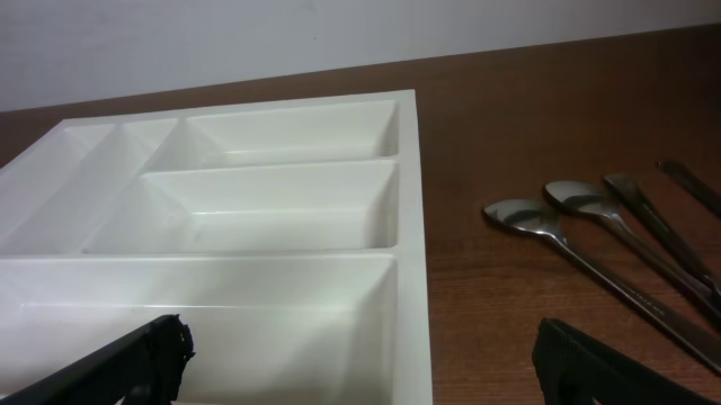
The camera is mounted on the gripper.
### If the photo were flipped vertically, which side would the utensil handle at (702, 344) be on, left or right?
Right

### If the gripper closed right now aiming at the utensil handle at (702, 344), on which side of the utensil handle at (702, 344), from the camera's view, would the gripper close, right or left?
Left

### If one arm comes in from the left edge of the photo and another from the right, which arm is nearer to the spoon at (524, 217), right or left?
Right

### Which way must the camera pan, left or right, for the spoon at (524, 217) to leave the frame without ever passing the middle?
Left

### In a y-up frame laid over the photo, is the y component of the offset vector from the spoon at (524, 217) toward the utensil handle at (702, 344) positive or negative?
Negative

